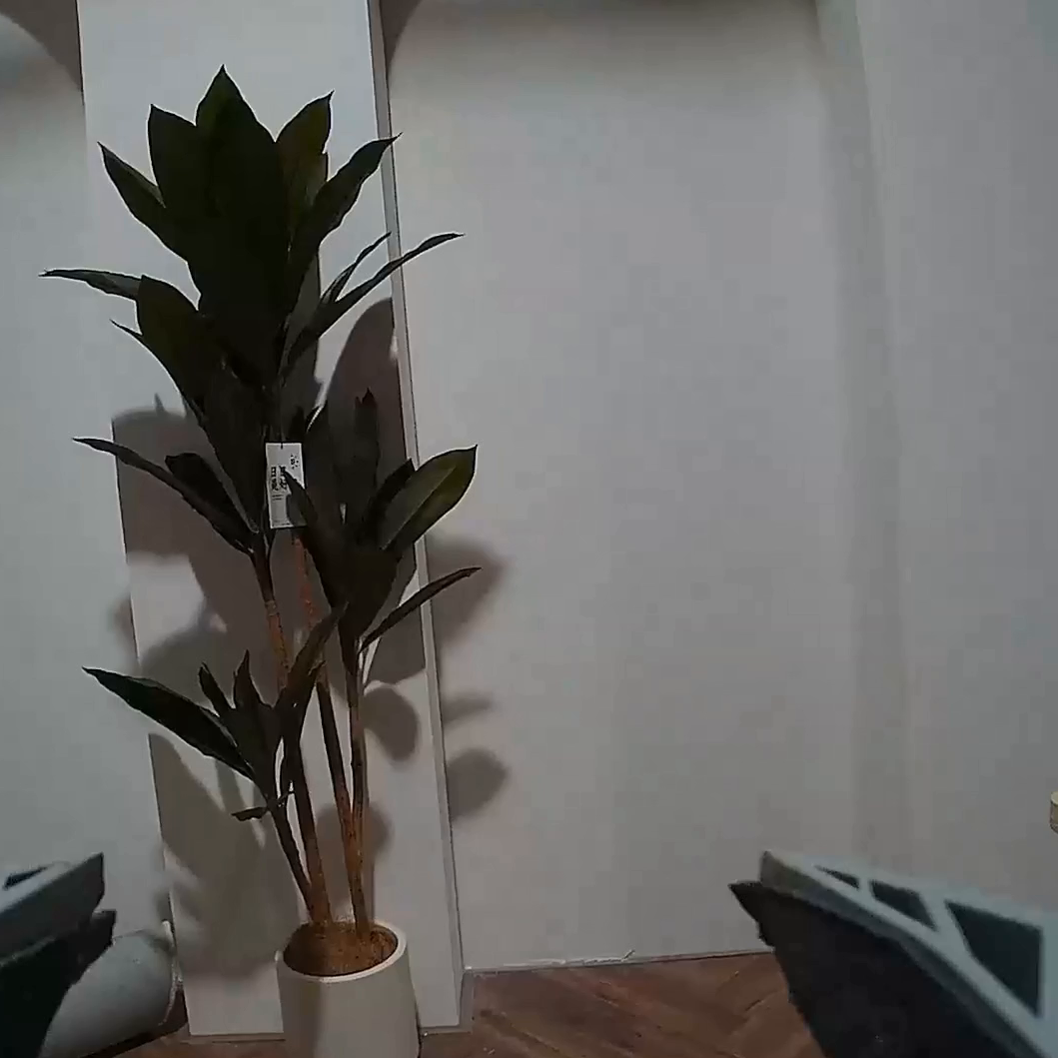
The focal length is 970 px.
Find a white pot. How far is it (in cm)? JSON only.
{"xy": [348, 1029], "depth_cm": 148.4}
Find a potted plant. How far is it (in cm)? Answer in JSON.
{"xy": [303, 493], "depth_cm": 143.7}
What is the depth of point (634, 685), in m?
1.81
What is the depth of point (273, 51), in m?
1.52
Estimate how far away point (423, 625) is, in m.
1.65
